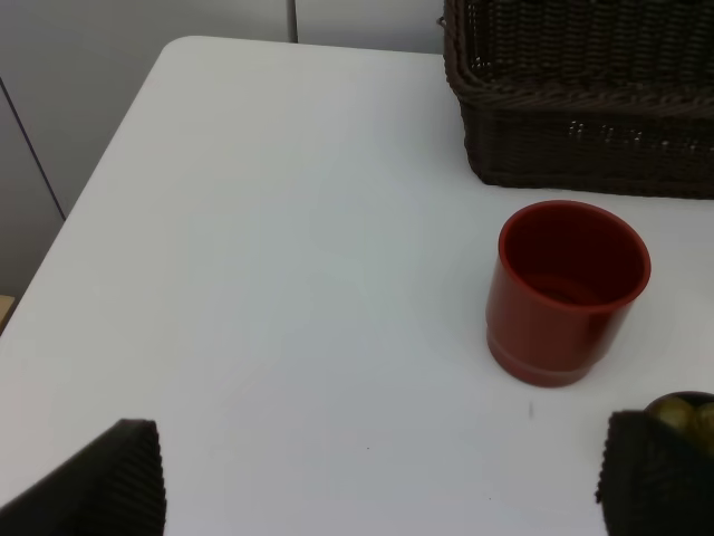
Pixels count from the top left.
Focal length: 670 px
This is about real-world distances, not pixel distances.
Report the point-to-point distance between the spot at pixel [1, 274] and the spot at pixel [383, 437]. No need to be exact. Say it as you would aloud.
Eighty-three centimetres
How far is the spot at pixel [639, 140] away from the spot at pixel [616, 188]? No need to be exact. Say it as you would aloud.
Five centimetres
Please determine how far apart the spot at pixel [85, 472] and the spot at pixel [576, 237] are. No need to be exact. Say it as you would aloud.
Thirty-five centimetres
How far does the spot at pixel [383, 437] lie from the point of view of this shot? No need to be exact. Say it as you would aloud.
Thirty-nine centimetres
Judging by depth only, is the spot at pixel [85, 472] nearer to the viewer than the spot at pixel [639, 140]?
Yes
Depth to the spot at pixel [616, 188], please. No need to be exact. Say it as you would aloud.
Fifty-one centimetres
